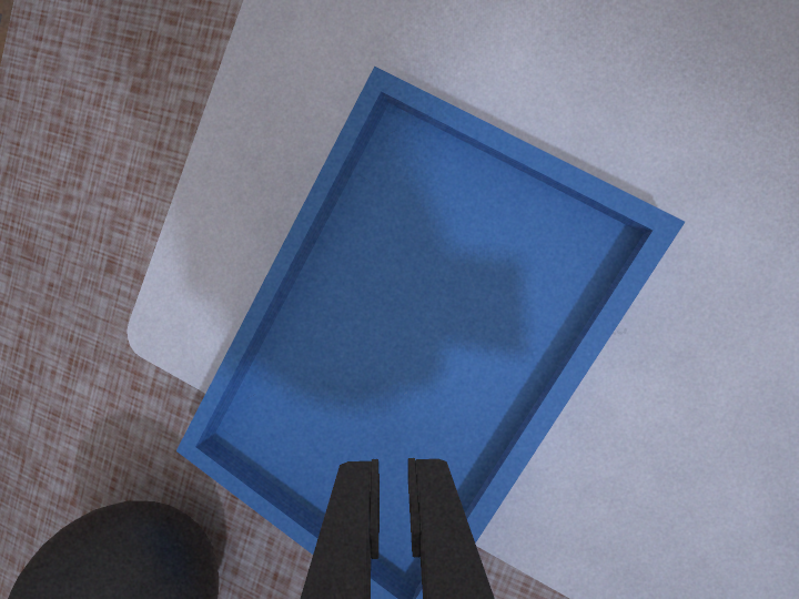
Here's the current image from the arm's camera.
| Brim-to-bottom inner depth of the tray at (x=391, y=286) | 0.9 centimeters |
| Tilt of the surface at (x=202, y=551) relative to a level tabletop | 71° |
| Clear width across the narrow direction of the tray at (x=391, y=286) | 8.2 centimeters |
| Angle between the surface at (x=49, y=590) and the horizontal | 37° |
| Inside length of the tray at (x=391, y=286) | 12.3 centimeters |
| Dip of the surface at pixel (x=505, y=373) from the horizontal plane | 0° |
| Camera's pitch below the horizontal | 76° |
